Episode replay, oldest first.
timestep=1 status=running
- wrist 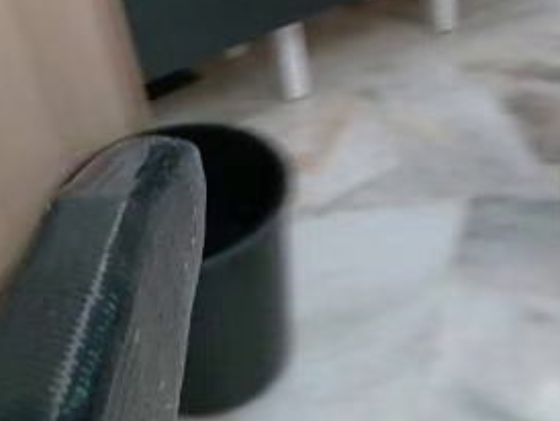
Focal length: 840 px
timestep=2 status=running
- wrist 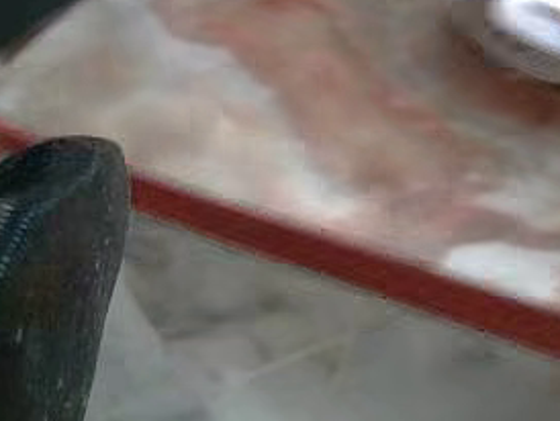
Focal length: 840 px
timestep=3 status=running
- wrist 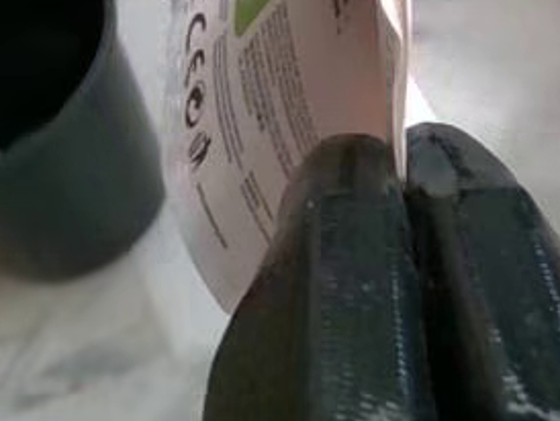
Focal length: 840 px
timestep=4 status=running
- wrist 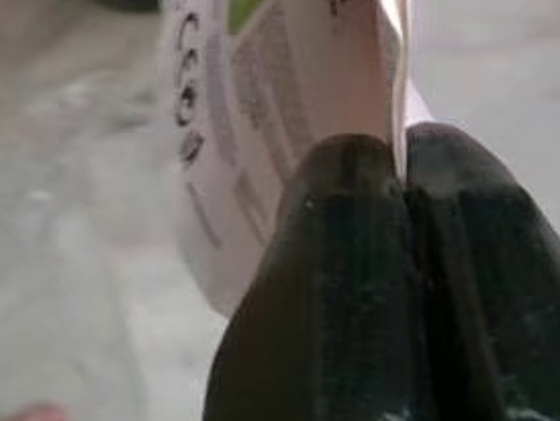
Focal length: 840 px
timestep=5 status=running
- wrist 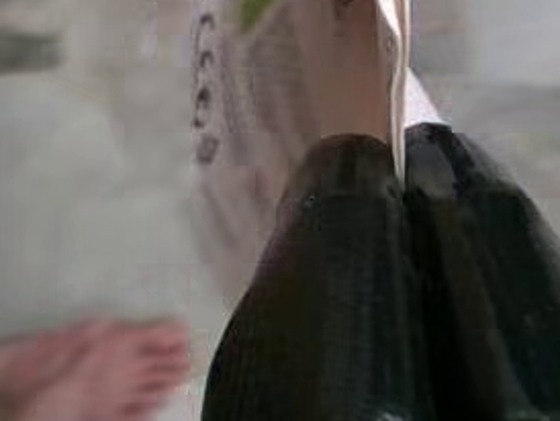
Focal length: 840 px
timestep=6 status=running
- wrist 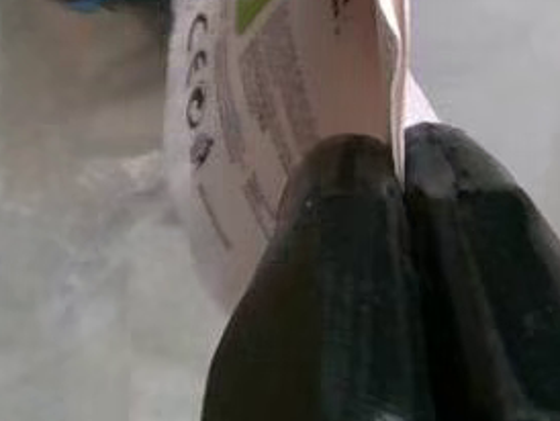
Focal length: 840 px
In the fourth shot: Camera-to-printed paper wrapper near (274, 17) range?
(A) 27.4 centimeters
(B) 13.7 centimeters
(B)
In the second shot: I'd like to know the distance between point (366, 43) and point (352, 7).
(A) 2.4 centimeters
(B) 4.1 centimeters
(A)
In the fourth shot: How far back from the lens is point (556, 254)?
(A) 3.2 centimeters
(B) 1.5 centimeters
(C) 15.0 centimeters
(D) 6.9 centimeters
(D)
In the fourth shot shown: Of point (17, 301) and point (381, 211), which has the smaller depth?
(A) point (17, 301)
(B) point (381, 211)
(B)
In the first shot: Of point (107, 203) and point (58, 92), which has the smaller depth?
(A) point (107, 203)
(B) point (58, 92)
(A)
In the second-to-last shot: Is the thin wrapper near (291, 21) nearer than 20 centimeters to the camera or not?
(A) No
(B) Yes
(B)
